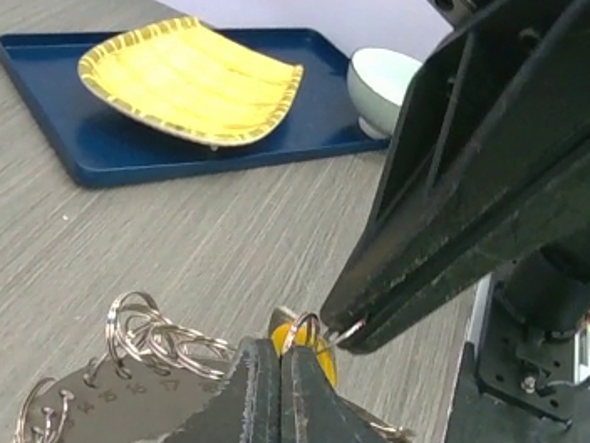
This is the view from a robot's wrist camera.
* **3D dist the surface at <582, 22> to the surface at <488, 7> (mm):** 41
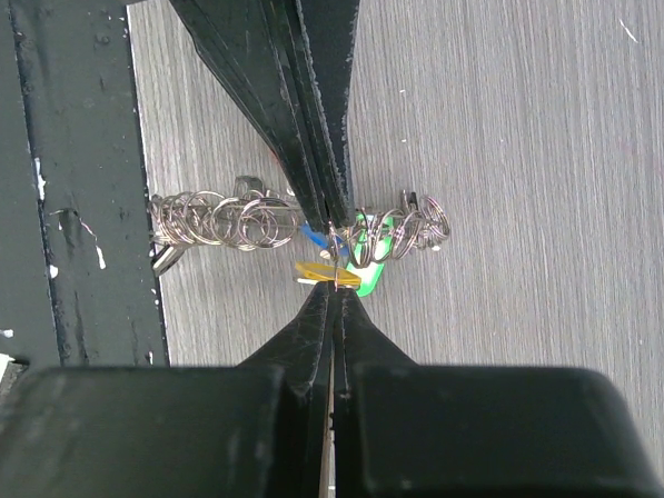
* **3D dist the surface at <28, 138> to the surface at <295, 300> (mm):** 187
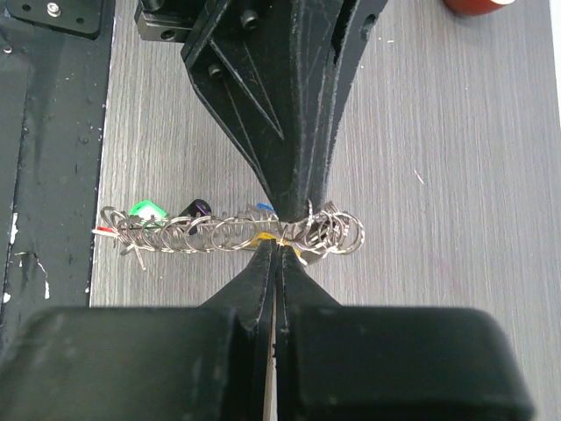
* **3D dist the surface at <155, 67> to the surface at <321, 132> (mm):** 267
